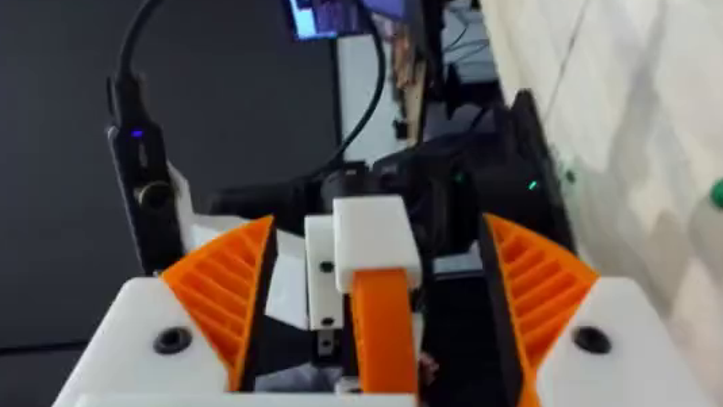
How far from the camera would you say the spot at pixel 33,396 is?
2.056 metres
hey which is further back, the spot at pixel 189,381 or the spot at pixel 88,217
the spot at pixel 88,217
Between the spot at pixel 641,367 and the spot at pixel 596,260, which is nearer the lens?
the spot at pixel 641,367
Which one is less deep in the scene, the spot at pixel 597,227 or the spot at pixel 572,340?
the spot at pixel 572,340
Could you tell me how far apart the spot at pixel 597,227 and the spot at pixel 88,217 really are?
2.491 metres
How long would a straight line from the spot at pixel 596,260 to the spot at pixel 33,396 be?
2.408 metres
